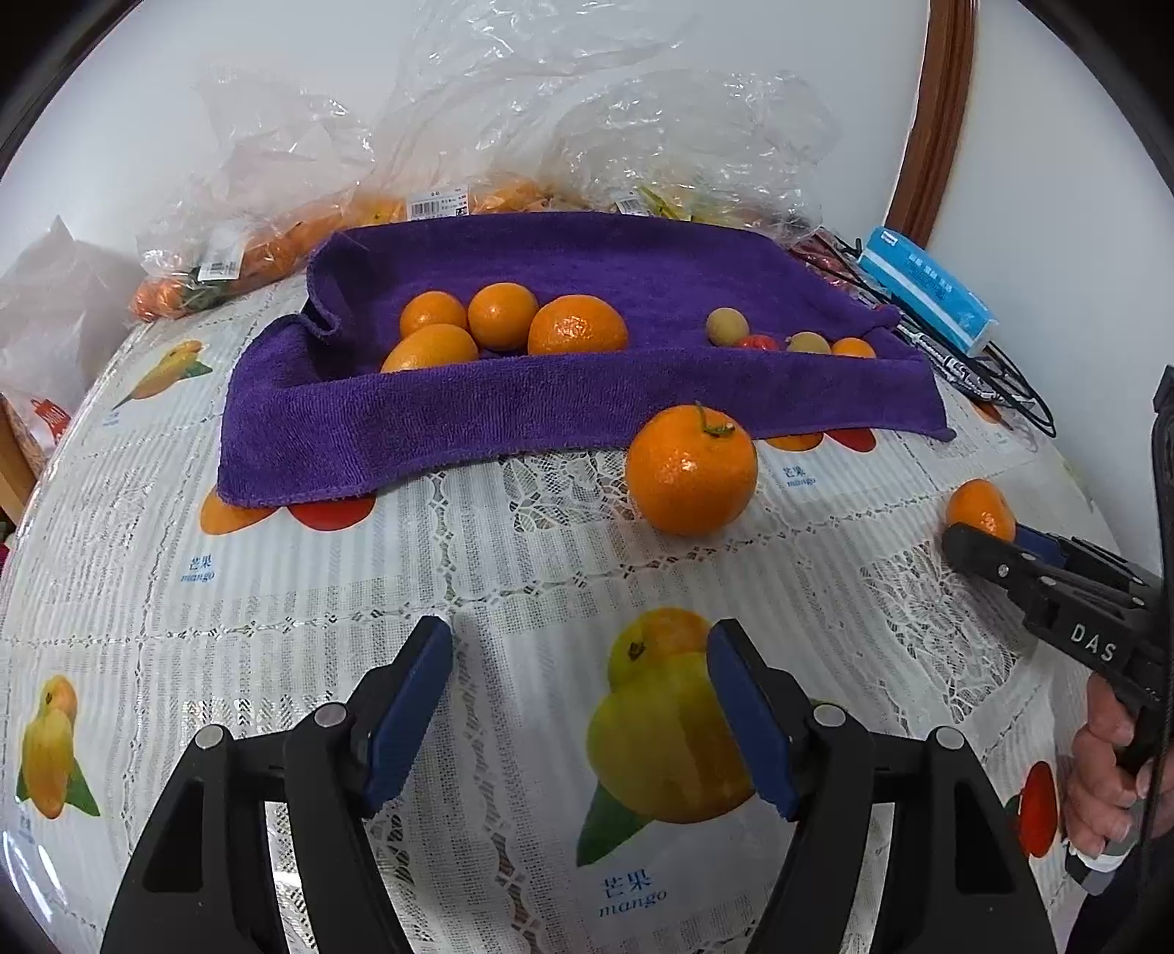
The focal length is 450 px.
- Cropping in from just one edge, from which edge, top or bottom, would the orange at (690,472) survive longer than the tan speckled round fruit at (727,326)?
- Top
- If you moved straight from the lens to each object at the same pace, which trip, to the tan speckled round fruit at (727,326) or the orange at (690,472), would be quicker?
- The orange
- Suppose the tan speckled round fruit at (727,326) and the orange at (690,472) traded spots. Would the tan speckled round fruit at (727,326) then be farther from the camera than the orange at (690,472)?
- No
